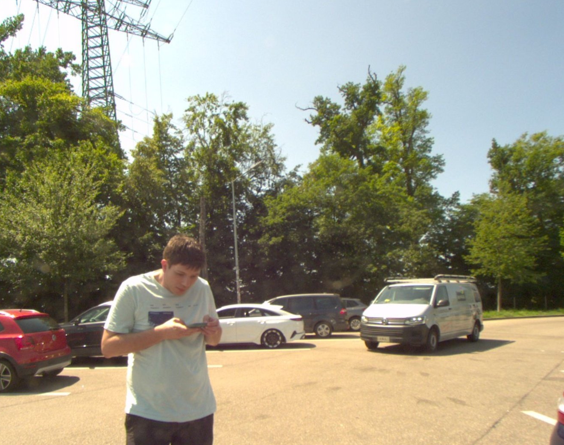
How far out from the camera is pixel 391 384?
7.15 meters

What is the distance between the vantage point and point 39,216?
1556cm

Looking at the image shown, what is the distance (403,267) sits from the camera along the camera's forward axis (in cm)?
3045

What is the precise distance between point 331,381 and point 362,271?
65.7 ft

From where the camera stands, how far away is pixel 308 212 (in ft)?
108

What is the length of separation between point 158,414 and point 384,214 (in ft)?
96.8

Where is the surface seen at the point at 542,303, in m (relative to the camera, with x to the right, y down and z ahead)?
(25.03, 8.21, 40.35)

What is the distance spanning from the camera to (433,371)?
8.49m

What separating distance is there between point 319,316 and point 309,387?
25.0 ft

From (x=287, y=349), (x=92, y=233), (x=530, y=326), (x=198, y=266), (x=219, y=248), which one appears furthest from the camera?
(x=219, y=248)

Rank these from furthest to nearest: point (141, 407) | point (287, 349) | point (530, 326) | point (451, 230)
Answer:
point (451, 230) → point (530, 326) → point (287, 349) → point (141, 407)

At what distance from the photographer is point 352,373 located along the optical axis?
26.9ft

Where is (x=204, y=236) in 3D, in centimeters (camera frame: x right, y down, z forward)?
(-518, 94, 2556)

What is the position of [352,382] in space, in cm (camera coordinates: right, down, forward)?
(136, 310, 731)

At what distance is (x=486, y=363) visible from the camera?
933cm

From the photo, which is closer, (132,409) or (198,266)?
(132,409)

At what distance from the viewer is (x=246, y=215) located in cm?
3081

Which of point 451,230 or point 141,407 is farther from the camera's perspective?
point 451,230

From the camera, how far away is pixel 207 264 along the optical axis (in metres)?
25.2

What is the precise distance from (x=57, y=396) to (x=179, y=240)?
1872cm

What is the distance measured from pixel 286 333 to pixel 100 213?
10796 mm

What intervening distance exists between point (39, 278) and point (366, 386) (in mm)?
14451

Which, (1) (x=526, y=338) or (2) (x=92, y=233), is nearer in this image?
(1) (x=526, y=338)
